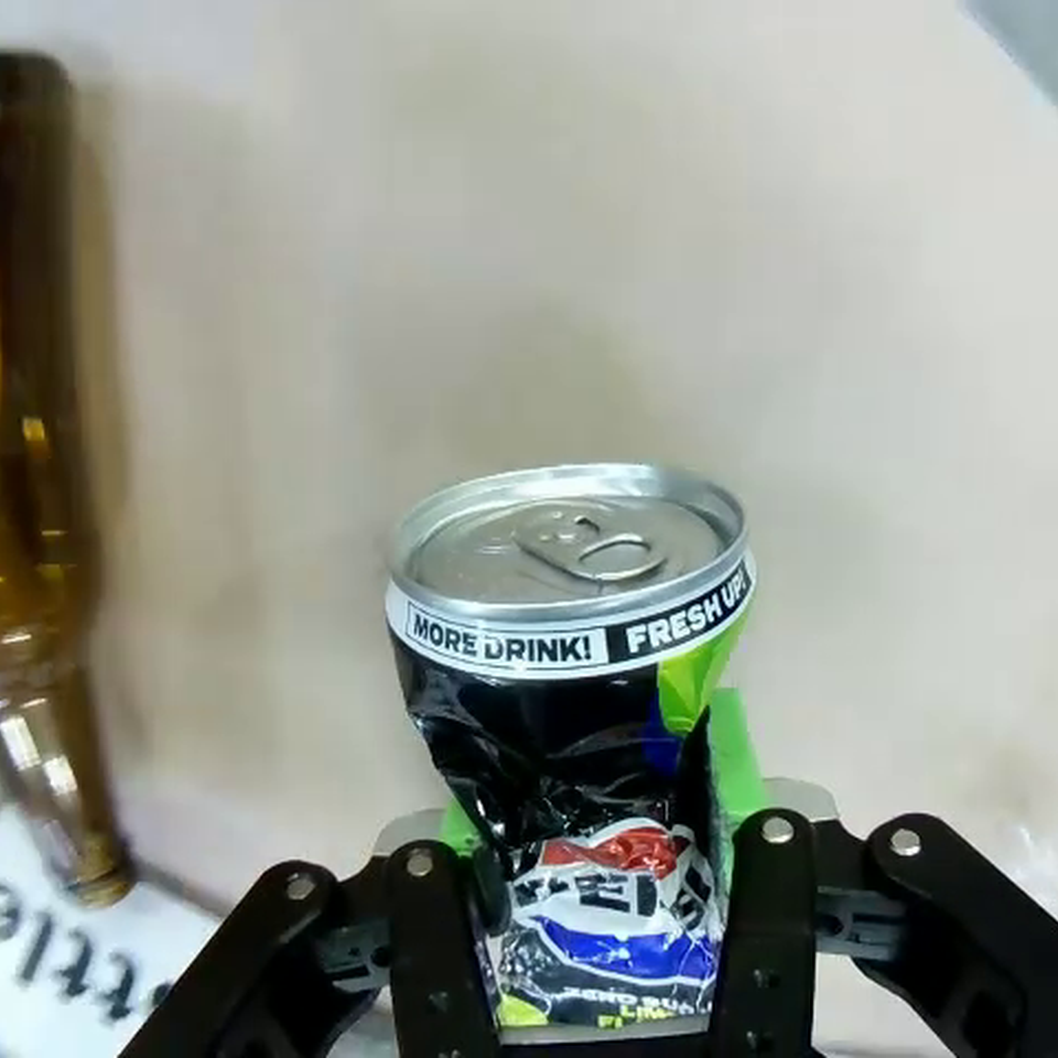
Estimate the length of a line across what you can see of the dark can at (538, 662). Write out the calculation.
Physical size: about 5.3 cm
Endpoints: (405, 690), (739, 621)
Apparent size = sqrt((739 - 405)^2 + (690 - 621)^2) = 341 px
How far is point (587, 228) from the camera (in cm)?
15.5
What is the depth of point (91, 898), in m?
0.167
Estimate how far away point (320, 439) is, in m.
0.167
